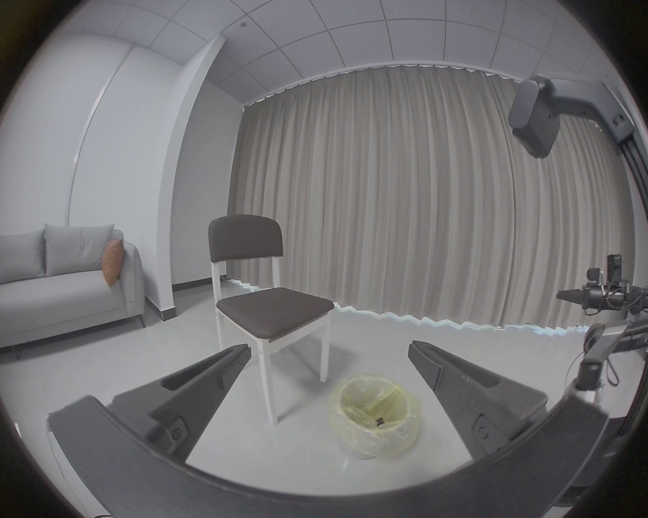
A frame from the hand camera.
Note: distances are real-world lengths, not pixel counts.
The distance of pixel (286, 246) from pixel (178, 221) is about 1.38 m.
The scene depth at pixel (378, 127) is 1.53 m.
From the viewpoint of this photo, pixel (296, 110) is 1.87 m away.
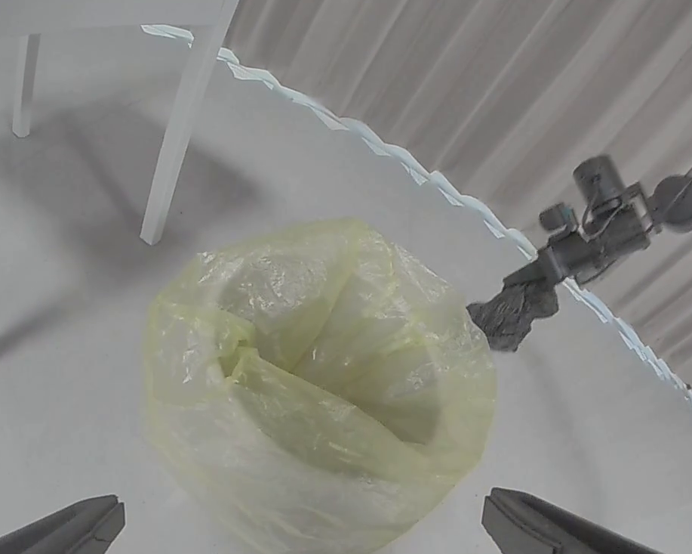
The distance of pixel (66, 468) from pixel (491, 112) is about 1.53 m.
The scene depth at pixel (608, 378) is 1.30 m.
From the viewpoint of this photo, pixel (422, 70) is 1.29 m away.
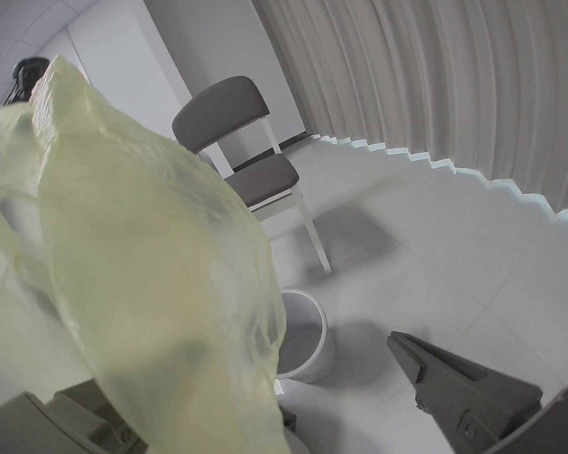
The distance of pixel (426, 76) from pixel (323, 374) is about 1.43 m.
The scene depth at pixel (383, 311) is 0.57 m.
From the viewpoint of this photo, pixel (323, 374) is 0.46 m away.
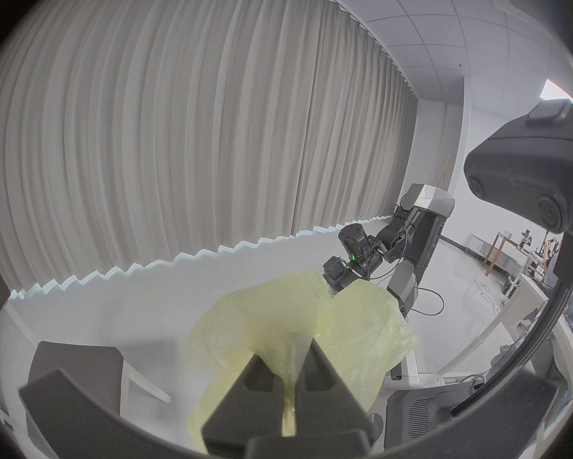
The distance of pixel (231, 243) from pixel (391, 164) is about 2.92 m.
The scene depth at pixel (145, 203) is 0.96 m.
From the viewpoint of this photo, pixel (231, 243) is 1.51 m away.
